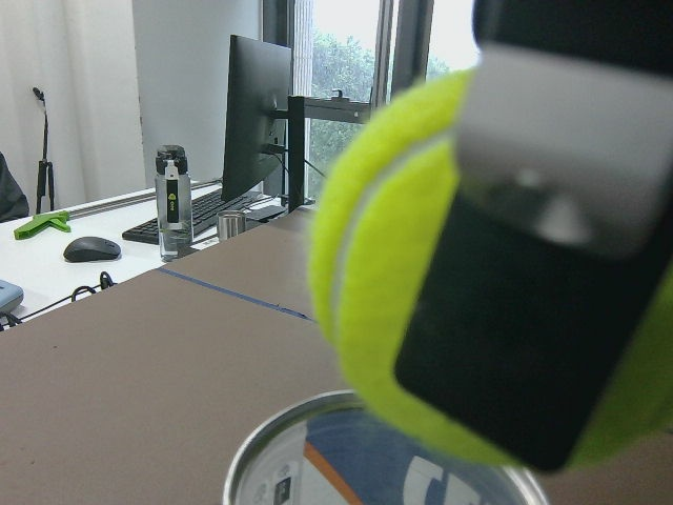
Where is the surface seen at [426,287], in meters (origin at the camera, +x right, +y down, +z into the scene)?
(0.013, 0.005, 0.070)

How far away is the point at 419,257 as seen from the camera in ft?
0.245

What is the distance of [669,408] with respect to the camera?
75mm

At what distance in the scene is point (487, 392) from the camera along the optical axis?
6.7cm

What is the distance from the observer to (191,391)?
475 mm

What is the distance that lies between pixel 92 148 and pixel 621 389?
2.659m

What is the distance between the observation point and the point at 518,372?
0.206 ft

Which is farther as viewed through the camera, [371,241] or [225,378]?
[225,378]

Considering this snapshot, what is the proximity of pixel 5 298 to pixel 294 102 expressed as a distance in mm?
721

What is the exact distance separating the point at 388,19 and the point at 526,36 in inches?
53.68

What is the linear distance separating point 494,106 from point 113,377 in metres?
0.514

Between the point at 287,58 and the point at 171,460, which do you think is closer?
the point at 171,460

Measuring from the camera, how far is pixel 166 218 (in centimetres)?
98.1

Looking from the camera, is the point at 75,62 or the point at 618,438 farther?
the point at 75,62

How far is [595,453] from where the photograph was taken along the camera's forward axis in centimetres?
7.7

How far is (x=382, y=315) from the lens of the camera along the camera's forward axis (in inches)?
3.18

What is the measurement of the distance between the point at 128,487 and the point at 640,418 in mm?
384

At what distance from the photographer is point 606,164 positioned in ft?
0.173

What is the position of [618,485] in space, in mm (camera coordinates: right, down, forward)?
(228, 186, 394)

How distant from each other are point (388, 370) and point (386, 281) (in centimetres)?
1.6

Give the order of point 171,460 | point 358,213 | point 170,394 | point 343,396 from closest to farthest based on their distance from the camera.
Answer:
point 358,213
point 343,396
point 171,460
point 170,394

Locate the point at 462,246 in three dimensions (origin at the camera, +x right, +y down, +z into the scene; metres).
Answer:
(0.017, -0.001, 0.066)

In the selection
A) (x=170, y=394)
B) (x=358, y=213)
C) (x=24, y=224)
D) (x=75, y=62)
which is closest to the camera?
(x=358, y=213)
